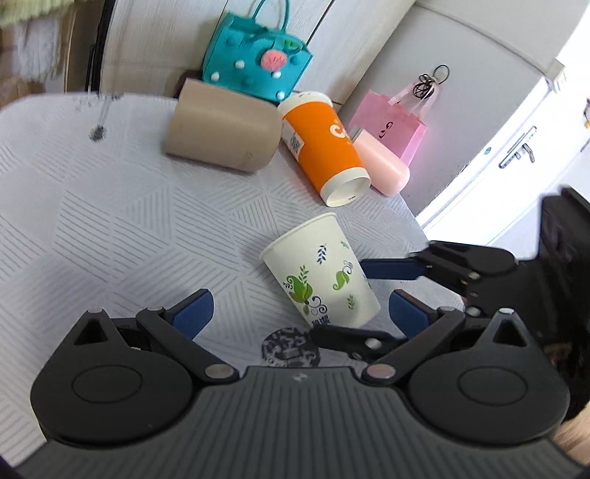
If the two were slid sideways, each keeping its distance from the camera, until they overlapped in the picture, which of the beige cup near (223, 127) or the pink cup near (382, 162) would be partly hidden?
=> The pink cup
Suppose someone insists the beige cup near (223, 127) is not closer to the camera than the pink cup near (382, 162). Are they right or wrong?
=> Wrong
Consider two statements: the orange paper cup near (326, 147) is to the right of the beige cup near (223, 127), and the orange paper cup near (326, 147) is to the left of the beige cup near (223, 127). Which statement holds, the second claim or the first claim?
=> The first claim
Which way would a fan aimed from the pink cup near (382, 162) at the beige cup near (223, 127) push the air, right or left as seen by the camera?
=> Left
